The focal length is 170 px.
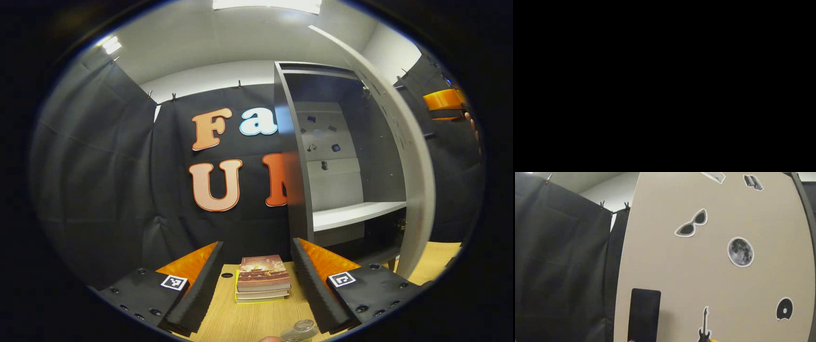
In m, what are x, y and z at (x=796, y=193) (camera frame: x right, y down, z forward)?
(0.259, -0.147, 0.243)

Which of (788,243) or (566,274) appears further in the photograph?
(566,274)

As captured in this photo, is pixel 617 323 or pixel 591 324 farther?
pixel 591 324

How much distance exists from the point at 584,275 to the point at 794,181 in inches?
44.70

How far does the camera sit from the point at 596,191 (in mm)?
2065

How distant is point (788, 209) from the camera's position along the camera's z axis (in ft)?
0.74

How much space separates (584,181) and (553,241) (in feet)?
4.94

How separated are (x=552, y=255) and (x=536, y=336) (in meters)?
0.59

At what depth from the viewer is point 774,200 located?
226 mm

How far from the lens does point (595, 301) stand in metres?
0.94

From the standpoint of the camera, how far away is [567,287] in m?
0.96

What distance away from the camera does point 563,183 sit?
1805mm

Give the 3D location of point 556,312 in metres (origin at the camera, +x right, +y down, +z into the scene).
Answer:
(-0.711, 0.399, 0.897)

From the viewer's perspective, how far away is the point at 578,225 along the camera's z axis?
108.5 cm

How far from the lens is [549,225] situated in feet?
2.97

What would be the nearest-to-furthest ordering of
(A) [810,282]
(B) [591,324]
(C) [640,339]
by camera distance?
(C) [640,339]
(A) [810,282]
(B) [591,324]

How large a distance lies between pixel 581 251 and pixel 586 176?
1.51 meters

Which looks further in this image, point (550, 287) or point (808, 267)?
point (550, 287)

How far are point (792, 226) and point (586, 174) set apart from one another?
7.714 feet

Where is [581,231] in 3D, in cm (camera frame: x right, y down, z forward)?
(-59.6, -20.7, 110.9)

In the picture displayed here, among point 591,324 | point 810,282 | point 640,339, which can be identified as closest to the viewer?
point 640,339

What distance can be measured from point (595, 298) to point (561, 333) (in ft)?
1.20

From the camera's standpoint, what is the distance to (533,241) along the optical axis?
82.5 centimetres
